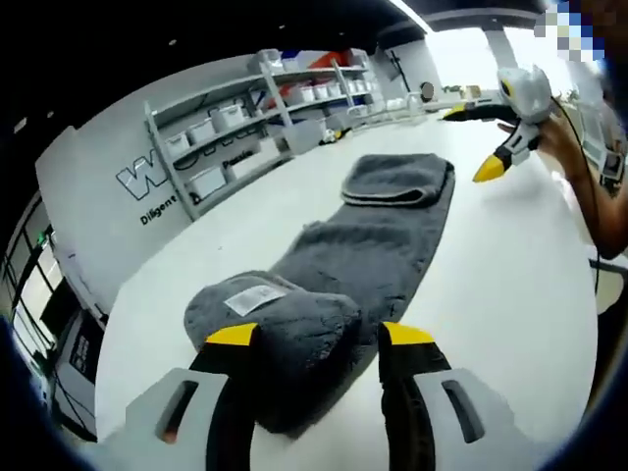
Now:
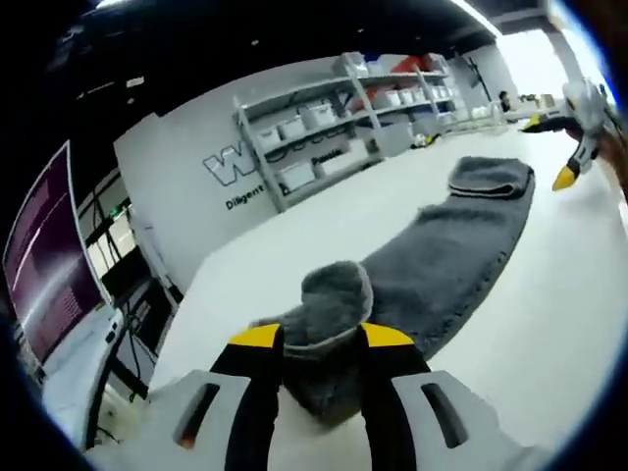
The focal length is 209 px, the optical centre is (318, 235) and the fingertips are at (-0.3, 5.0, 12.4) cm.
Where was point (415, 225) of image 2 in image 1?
[294, 251]
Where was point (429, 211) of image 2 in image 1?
[310, 232]
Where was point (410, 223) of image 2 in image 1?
[289, 248]
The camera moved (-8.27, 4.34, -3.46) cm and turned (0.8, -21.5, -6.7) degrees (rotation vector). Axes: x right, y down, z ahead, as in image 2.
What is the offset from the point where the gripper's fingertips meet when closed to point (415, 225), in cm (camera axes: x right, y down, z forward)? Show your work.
In image 1: (294, 251)
Lens distortion: too large to triangulate
Estimated depth ≈ 30.2 cm
Right of the camera ≈ 15.2 cm
Down from the camera ≈ -1.6 cm
From the fingertips = (right, down, depth) − fingertips = (15.2, -1.6, 30.2) − (-0.3, 5.0, 12.4) = (15.5, -6.6, 17.8) cm
Between the fingers? no
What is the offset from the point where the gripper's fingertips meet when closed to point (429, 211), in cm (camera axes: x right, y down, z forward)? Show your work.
In image 1: (310, 232)
Lens distortion: too large to triangulate
Estimated depth ≈ 30.1 cm
Right of the camera ≈ 17.8 cm
Down from the camera ≈ -3.9 cm
From the fingertips = (right, down, depth) − fingertips = (17.8, -3.9, 30.1) − (-0.3, 5.0, 12.4) = (18.1, -8.9, 17.7) cm
Between the fingers? no
